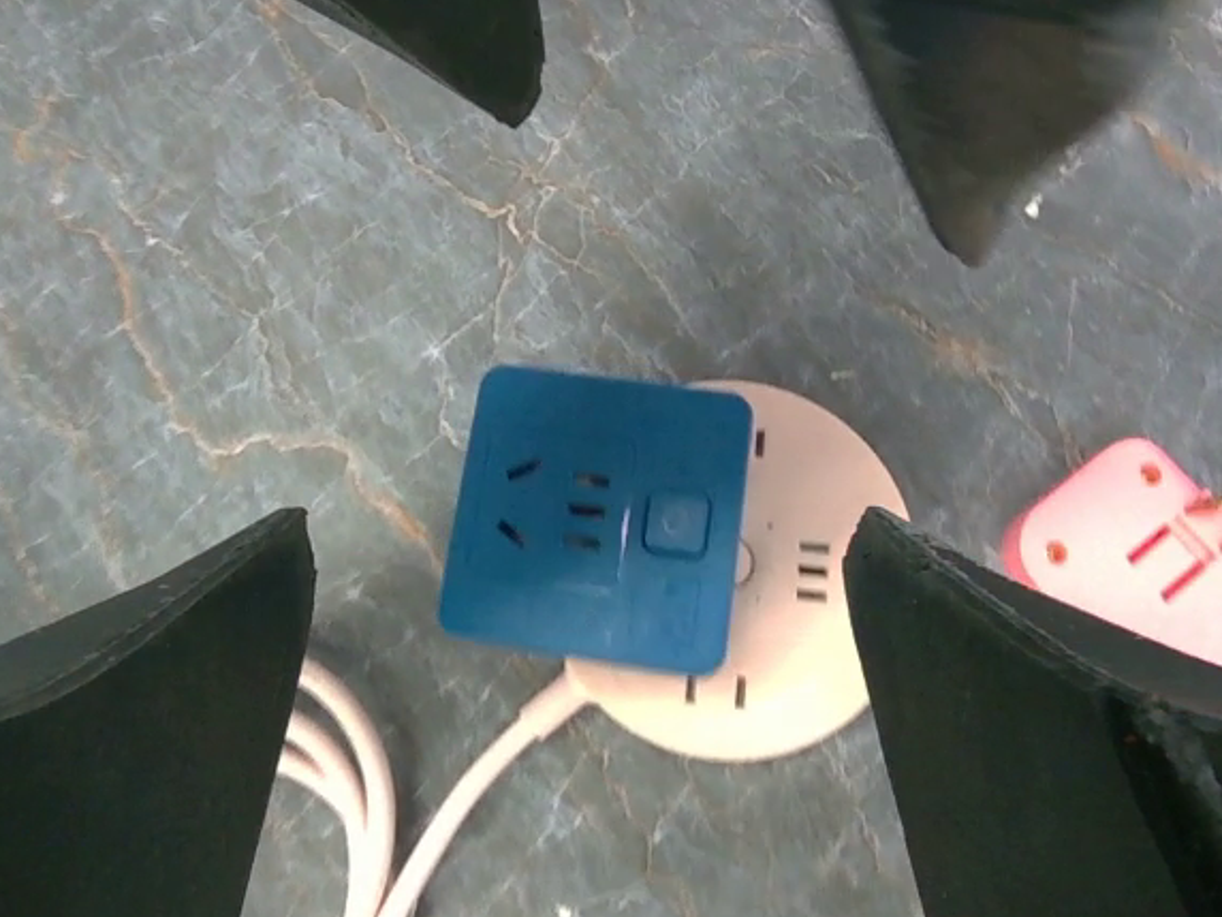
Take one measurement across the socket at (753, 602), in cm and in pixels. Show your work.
Physical size ≈ 9.8 cm
Edge pixels: (683, 756), (838, 420)
Apparent size = √((838 - 683)² + (756 - 420)²) = 370 px
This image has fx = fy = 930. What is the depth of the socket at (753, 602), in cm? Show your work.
Depth = focal length × physical size / apparent size = 930 × 9.8 / 370 = 24.6 cm
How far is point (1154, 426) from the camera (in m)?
0.276
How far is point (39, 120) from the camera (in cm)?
32.9
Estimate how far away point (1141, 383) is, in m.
0.279
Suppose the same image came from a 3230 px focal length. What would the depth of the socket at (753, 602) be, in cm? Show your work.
Depth = focal length × physical size / apparent size = 3230 × 9.8 / 370 = 85.6 cm
